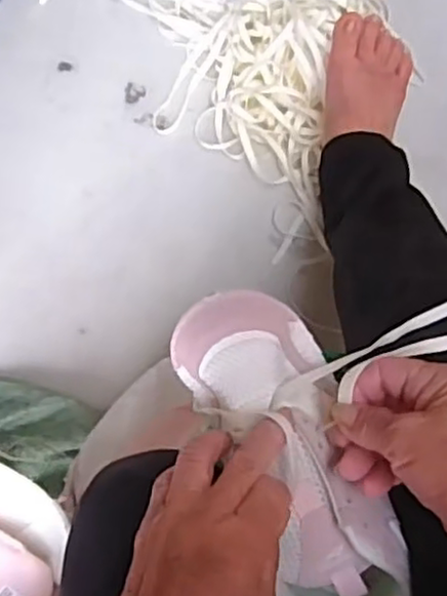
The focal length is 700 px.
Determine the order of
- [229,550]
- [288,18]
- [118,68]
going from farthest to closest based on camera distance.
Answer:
[118,68]
[288,18]
[229,550]

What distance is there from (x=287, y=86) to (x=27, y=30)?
0.345 metres

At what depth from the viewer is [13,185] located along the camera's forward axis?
2.788 feet

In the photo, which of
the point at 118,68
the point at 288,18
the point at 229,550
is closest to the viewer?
the point at 229,550

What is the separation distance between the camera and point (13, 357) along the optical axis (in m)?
0.817

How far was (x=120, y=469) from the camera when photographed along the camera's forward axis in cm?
43.5

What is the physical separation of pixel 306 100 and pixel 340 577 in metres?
0.516

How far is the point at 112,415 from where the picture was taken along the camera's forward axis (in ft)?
2.249

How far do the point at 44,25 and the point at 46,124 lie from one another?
0.415ft

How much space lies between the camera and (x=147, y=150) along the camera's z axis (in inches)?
32.48

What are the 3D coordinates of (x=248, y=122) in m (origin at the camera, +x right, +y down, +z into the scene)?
(0.028, -0.193, 0.781)

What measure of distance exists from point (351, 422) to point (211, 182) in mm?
479

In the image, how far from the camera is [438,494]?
31.7 centimetres

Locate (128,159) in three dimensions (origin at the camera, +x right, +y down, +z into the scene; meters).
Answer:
(-0.110, -0.161, 0.827)

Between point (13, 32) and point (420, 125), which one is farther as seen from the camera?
point (13, 32)

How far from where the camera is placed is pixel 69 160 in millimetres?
841

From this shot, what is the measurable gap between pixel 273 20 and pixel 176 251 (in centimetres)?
27.3

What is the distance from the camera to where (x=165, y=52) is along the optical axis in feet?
2.742

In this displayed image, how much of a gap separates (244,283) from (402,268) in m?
0.285

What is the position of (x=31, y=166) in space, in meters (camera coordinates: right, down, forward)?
(-0.229, -0.156, 0.849)

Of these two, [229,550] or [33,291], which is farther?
[33,291]

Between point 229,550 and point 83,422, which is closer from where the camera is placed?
point 229,550

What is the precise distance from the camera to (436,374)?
0.348 meters
